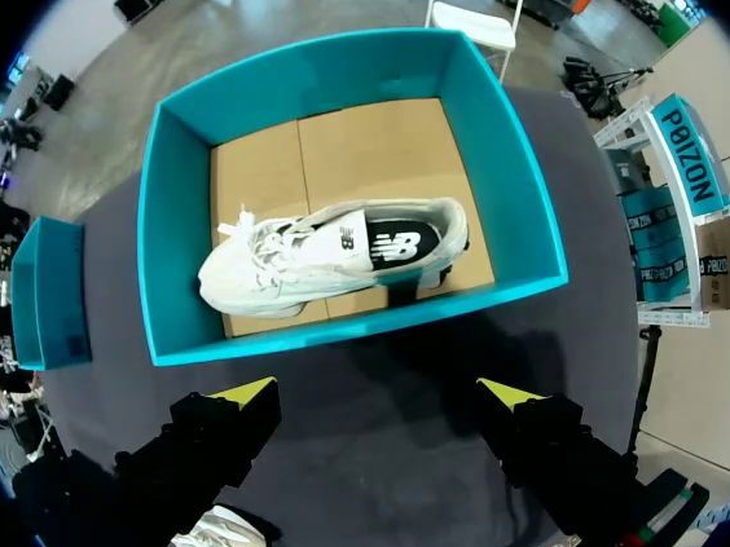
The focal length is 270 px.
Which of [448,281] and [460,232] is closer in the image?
[460,232]

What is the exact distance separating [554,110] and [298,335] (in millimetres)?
544

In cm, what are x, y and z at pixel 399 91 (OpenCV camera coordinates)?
(4.4, -25.5, 31.7)

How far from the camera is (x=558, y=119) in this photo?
1.114 ft

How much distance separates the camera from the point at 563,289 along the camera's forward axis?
1.032 ft

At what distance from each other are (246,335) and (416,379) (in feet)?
0.717

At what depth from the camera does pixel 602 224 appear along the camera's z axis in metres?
0.320

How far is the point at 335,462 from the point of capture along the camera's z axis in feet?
1.000

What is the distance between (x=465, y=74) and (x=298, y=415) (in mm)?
469

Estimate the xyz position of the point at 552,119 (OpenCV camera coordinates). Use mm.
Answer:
(324, -278, 340)

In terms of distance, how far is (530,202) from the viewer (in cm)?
20.6

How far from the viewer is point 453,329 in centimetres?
31.6

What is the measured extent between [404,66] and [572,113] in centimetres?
36.0

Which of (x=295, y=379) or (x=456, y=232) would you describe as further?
(x=295, y=379)

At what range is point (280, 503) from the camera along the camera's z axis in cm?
29.9

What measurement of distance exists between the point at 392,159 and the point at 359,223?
0.162m

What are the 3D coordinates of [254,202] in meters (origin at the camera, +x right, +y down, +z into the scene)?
(-0.147, -0.095, 0.332)

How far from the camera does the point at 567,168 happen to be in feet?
1.085

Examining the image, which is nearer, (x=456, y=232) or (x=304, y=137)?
(x=456, y=232)

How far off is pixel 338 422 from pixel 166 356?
0.731 feet

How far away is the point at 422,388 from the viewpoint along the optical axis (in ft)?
1.020
